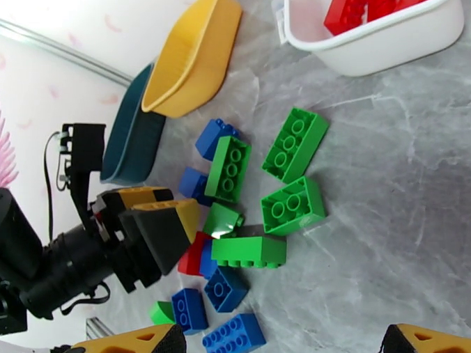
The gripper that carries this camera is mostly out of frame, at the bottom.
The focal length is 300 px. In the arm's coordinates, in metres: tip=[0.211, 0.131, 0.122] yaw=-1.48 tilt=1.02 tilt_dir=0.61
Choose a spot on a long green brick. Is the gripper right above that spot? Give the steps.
Long green brick: pixel (288, 159)
Where the gripper would land: (394, 314)
Gap right in the image: about -0.073 m
Gap up in the image: about 0.128 m
Image right, in the arm's axes = (cos(yaw), sin(yaw)) = (cos(-1.48), sin(-1.48)) = (0.091, -0.996)
Image up, in the arm's axes = (-sin(yaw), cos(yaw)) = (0.996, 0.091)
Move = gap right * image right + gap up * image up = -0.073 * (0.091, -0.996) + 0.128 * (0.996, 0.091) = (0.121, 0.084) m
Goal = tip + move = (0.211, 0.131) + (0.121, 0.084) = (0.332, 0.215) m
Distance to move = sqrt(0.121^2 + 0.084^2) = 0.147 m
Lined up (within 0.02 m)? 0.147 >= 0.02, so no
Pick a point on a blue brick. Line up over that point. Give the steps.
Blue brick: pixel (237, 337)
Where the gripper would land: (394, 314)
Gap right in the image: about -0.128 m
Gap up in the image: about -0.019 m
Image right, in the arm's axes = (cos(yaw), sin(yaw)) = (cos(-1.48), sin(-1.48)) = (0.091, -0.996)
Image up, in the arm's axes = (-sin(yaw), cos(yaw)) = (0.996, 0.091)
Move = gap right * image right + gap up * image up = -0.128 * (0.091, -0.996) + (-0.019) * (0.996, 0.091) = (-0.031, 0.126) m
Goal = tip + move = (0.211, 0.131) + (-0.031, 0.126) = (0.180, 0.257) m
Distance to move = sqrt((-0.031)^2 + 0.126^2) = 0.130 m
Lined up before the move (within 0.02 m)? 0.130 >= 0.02, so no
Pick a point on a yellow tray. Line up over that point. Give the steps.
Yellow tray: pixel (187, 76)
Where the gripper would land: (394, 314)
Gap right in the image: about -0.202 m
Gap up in the image: about 0.282 m
Image right, in the arm's axes = (cos(yaw), sin(yaw)) = (cos(-1.48), sin(-1.48)) = (0.091, -0.996)
Image up, in the arm's axes = (-sin(yaw), cos(yaw)) = (0.996, 0.091)
Move = gap right * image right + gap up * image up = -0.202 * (0.091, -0.996) + 0.282 * (0.996, 0.091) = (0.262, 0.227) m
Goal = tip + move = (0.211, 0.131) + (0.262, 0.227) = (0.473, 0.358) m
Distance to move = sqrt(0.262^2 + 0.227^2) = 0.347 m
Lined up before the move (within 0.02 m)? 0.347 >= 0.02, so no
